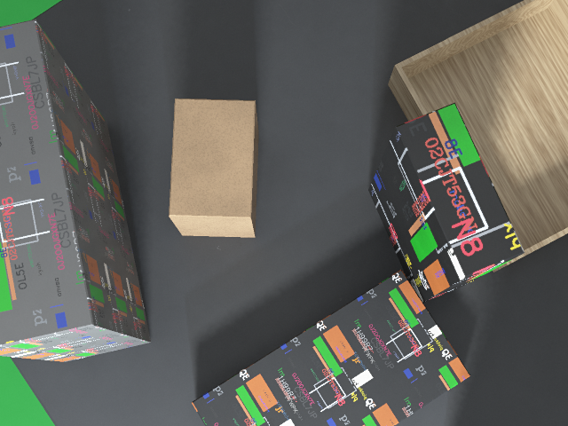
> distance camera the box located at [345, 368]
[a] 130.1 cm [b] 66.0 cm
[b]
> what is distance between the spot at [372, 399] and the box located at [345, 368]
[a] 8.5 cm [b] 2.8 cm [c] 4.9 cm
[b]
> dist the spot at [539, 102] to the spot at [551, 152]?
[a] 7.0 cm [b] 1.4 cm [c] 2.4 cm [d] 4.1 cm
[d]
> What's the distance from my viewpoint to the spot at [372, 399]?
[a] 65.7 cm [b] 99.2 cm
[a]
